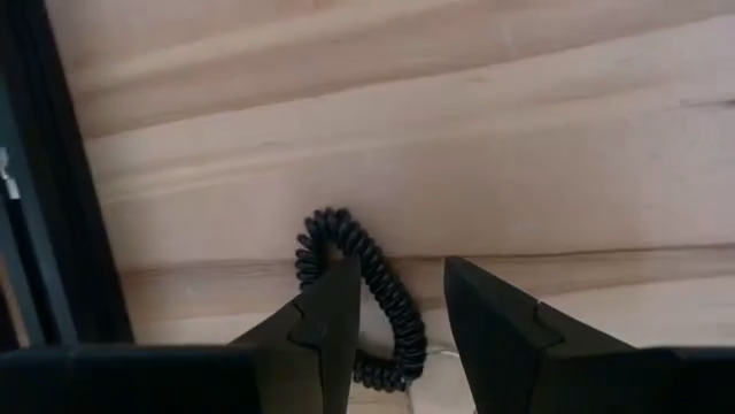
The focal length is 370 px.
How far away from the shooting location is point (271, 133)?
11.8cm

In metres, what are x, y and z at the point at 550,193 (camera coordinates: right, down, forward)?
(0.052, -0.005, 0.107)

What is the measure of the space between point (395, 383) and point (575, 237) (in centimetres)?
7.2

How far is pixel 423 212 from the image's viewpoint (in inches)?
4.49

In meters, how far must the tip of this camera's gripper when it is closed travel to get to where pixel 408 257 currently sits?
0.009

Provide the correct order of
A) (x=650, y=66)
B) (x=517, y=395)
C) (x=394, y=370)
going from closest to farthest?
(x=517, y=395), (x=650, y=66), (x=394, y=370)

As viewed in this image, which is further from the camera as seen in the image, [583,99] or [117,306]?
[117,306]

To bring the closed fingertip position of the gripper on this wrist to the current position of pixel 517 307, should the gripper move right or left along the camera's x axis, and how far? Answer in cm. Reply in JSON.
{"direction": "right", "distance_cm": 1.8}

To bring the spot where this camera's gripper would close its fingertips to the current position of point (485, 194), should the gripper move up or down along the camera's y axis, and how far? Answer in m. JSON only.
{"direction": "up", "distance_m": 0.024}

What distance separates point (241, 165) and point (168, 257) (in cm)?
4.4

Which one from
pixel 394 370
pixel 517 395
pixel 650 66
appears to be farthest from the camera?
pixel 394 370

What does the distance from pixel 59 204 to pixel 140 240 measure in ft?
0.093

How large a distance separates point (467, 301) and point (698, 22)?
93 millimetres

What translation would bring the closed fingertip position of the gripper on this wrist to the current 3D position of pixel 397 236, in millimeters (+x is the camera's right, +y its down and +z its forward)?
(-2, -11, 7)

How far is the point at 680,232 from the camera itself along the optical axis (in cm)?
10.3

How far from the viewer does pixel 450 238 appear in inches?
4.49

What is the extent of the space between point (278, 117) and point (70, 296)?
9.4 cm

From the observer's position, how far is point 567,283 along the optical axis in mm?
110

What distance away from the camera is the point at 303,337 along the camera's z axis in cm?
6.2

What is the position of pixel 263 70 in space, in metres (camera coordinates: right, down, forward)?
(-0.033, -0.044, 0.116)

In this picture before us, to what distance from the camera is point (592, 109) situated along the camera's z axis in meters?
0.102

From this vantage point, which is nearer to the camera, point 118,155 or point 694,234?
point 694,234

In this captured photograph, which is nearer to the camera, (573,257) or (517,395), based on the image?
(517,395)

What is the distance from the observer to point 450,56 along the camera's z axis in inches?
4.15

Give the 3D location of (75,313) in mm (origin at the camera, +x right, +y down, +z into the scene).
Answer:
(-101, 35, 126)

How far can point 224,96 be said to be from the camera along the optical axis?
11.9 centimetres

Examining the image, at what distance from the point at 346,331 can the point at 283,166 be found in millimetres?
60
